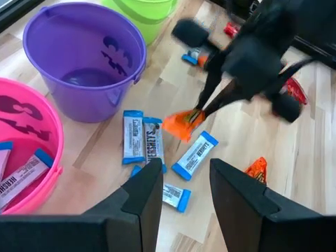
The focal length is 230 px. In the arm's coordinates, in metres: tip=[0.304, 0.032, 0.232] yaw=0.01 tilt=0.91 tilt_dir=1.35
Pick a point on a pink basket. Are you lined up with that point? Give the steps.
Pink basket: pixel (46, 133)
Spot straight below the gripper: (124, 225)
Offset right in the image ≈ -0.116 m
Offset up in the image ≈ 0.100 m
Image right, in the arm's axes = (cos(yaw), sin(yaw)) = (cos(0.01), sin(0.01)) = (1.000, 0.010)
Image up, in the arm's axes = (-sin(yaw), cos(yaw)) = (-0.010, 1.000)
Move = offset right × image right + offset up × image up = -0.116 × (1.000, 0.010) + 0.100 × (-0.010, 1.000) = (-0.117, 0.099) m
Target = tip + move = (0.304, 0.032) + (-0.117, 0.099) = (0.187, 0.131) m
Distance to move = √((-0.117)² + 0.099²) = 0.153 m
Lined up (within 0.02 m)? 0.153 ≥ 0.02, so no
